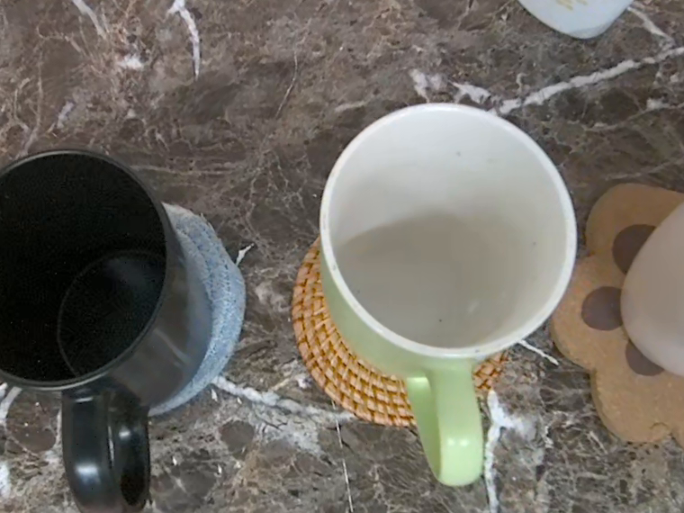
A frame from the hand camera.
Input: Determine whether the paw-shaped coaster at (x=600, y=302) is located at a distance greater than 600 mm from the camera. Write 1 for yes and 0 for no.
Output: 0
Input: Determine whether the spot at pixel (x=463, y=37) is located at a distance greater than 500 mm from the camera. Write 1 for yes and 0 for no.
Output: 0
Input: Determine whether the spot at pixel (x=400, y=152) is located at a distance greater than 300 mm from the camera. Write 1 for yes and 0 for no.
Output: 0
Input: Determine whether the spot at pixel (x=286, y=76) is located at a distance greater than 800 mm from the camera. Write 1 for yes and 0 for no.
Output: 0
